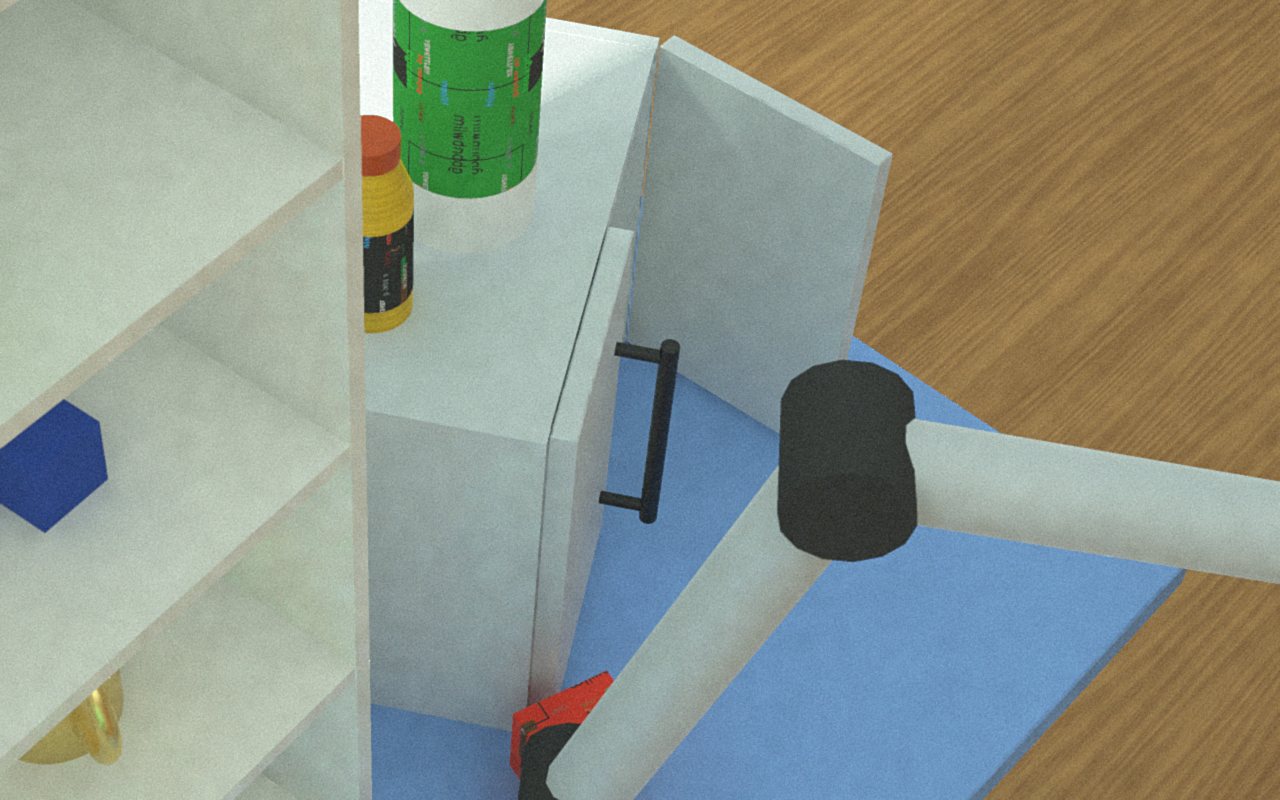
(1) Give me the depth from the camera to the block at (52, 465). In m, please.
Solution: ~0.91 meters
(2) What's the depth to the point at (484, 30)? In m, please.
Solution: ~1.07 meters
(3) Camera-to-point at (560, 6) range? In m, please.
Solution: ~3.14 meters
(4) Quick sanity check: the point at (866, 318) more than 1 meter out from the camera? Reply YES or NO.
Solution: YES
